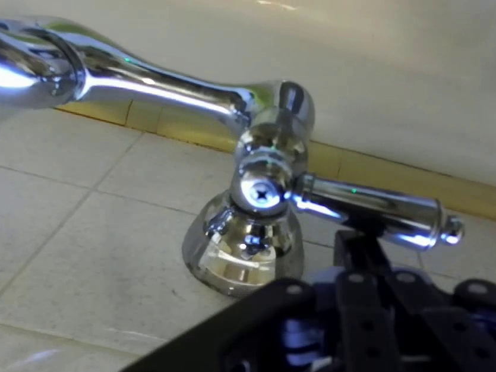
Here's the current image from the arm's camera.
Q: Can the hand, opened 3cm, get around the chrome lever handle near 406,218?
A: yes
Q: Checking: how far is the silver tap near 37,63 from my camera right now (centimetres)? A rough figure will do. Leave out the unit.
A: 17
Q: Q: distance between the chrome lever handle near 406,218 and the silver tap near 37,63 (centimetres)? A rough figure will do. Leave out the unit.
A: 15
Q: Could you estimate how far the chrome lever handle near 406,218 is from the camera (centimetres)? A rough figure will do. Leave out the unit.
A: 15
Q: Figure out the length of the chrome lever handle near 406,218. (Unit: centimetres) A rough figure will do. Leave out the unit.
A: 6
